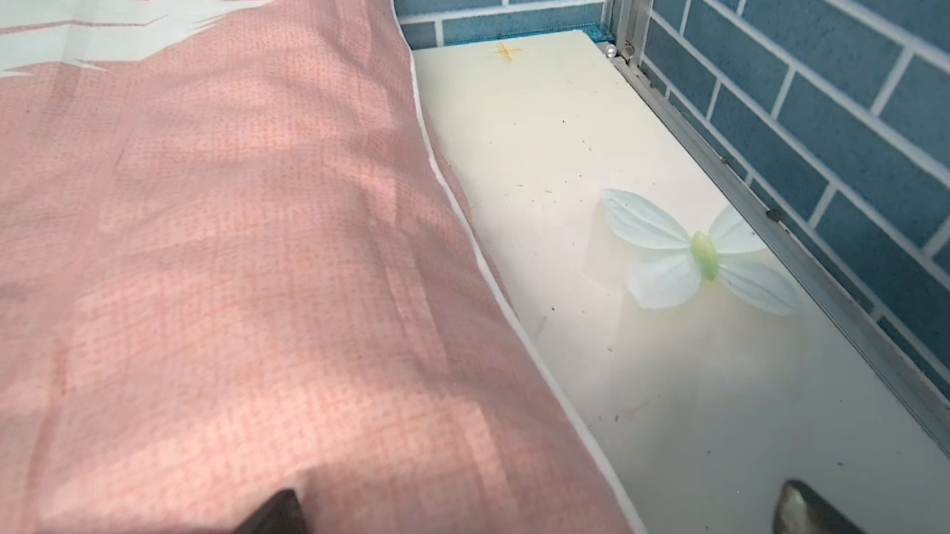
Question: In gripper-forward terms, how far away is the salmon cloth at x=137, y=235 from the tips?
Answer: 5.6 cm

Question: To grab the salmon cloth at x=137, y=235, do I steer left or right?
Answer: left

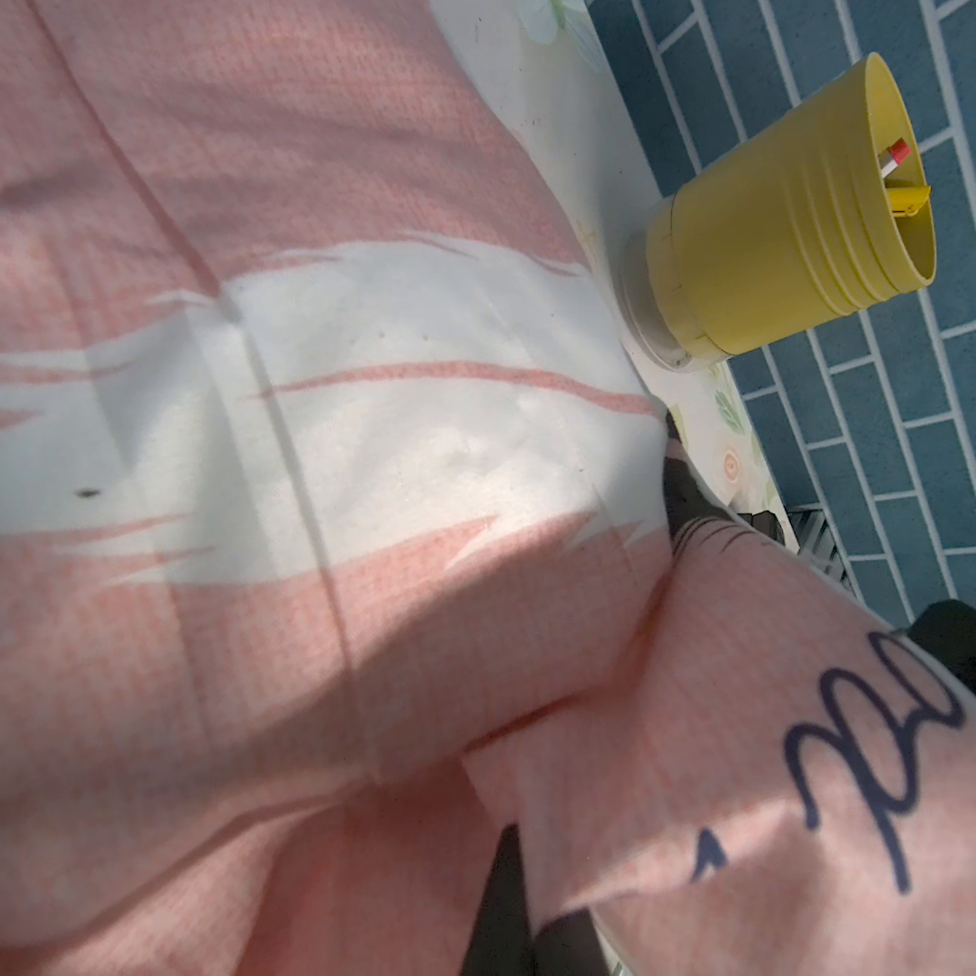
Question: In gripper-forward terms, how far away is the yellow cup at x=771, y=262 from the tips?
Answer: 27.9 cm

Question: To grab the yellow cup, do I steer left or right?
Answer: right

